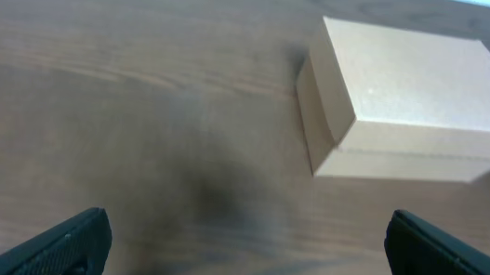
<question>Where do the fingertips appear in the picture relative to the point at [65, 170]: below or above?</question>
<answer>Below</answer>
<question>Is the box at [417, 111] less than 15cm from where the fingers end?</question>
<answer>No</answer>
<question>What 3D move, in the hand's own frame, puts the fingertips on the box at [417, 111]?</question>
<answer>Right by 14.3cm, down by 3.1cm and forward by 15.6cm</answer>
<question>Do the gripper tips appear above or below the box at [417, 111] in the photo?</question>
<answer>Below</answer>
